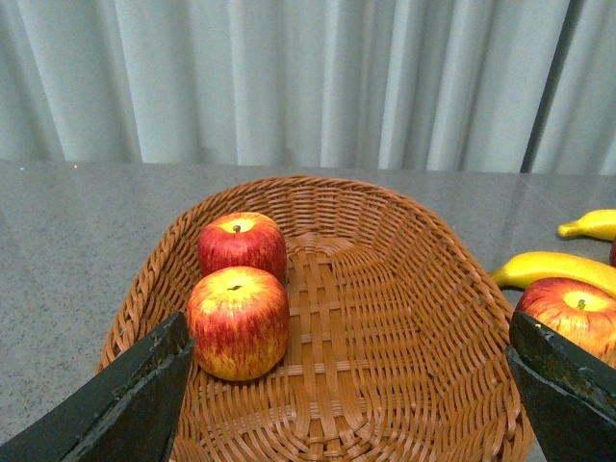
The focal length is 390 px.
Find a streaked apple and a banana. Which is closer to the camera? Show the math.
Streaked apple: pixel (238, 305), depth ≈ 23.0 cm
Banana: pixel (598, 223), depth ≈ 44.6 cm
Depths: 23.0 < 44.6
Answer: streaked apple
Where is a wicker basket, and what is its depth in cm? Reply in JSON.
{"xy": [392, 372], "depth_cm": 26.5}
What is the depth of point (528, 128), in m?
0.622
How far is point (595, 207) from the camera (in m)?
0.539
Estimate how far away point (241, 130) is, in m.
0.627
